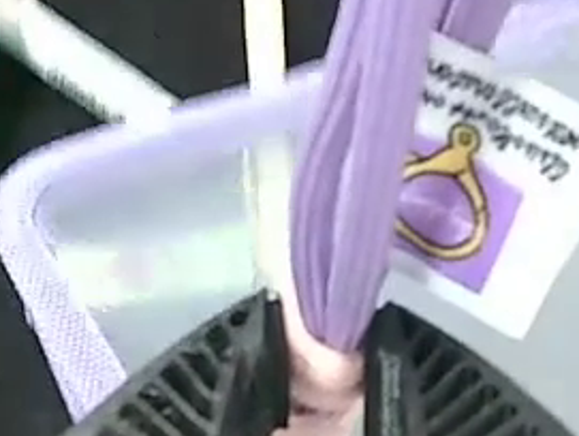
- If I drew a straight line from the spot at pixel (63, 99) to the spot at pixel (101, 328), how long would it be in centimetres?
- 7 cm
- depth from camera for the spot at pixel (223, 236)
Use centimetres.
- 28 cm
- the depth at the spot at pixel (204, 184) in centimetres?
- 28 cm
